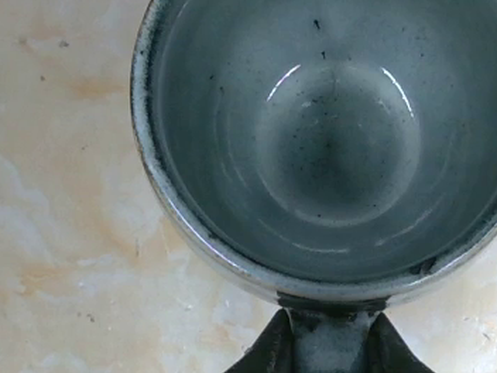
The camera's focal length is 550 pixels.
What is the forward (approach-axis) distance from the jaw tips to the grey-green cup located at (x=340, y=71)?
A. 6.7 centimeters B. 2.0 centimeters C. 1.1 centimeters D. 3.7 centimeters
D. 3.7 centimeters
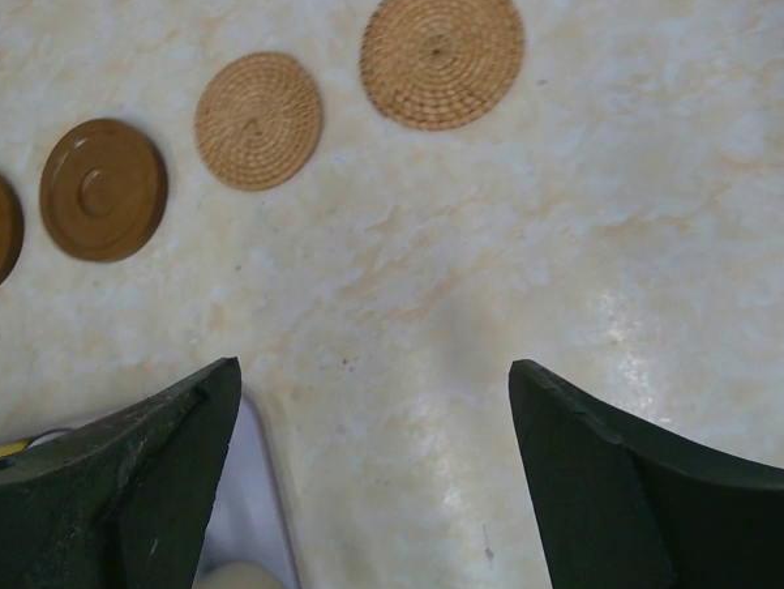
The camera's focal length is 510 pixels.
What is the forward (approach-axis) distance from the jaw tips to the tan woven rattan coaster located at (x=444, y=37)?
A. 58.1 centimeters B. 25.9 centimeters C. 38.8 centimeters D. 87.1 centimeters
B. 25.9 centimeters
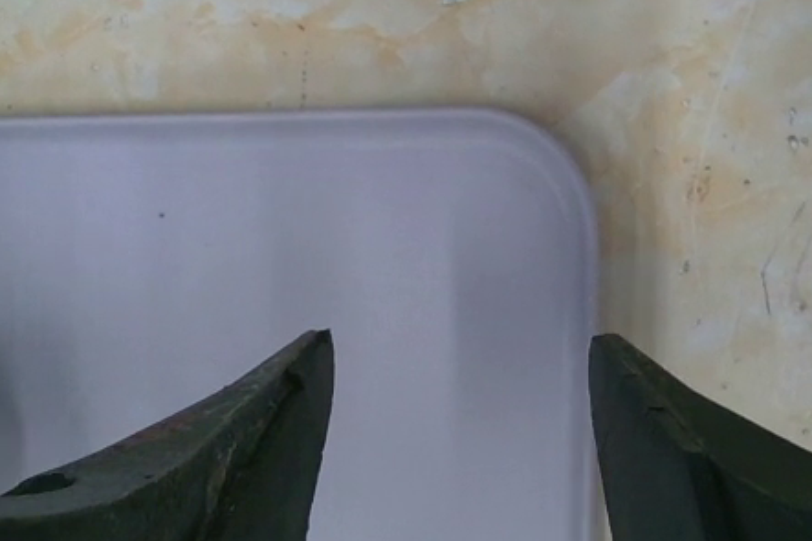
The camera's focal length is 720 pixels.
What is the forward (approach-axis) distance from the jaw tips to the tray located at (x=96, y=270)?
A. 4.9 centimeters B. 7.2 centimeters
B. 7.2 centimeters
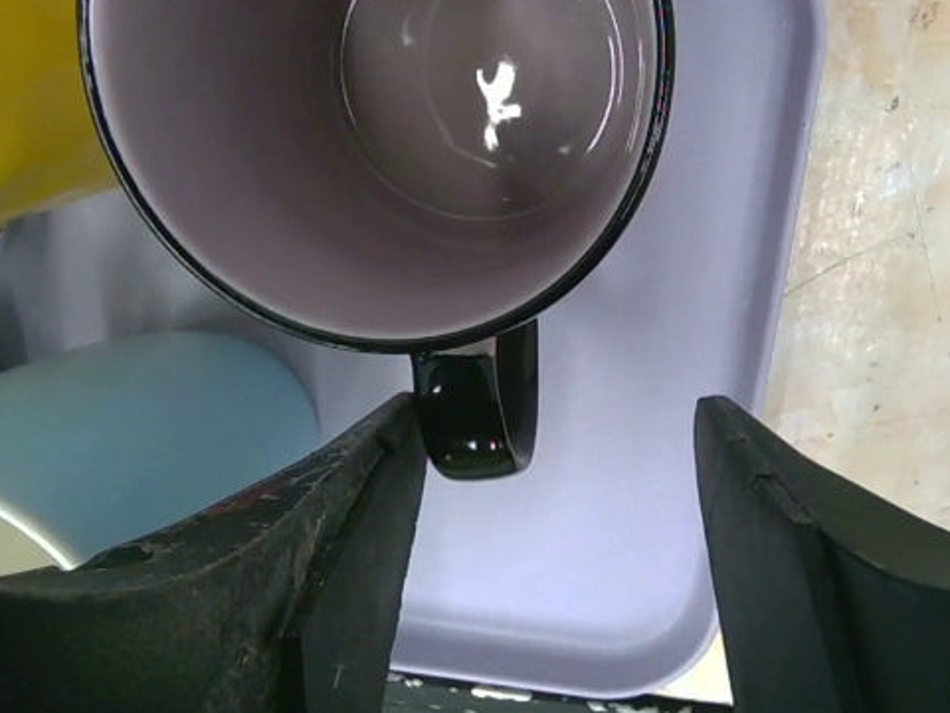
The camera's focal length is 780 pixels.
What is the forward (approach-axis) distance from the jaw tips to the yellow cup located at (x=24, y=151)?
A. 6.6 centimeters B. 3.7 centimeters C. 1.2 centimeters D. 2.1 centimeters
B. 3.7 centimeters
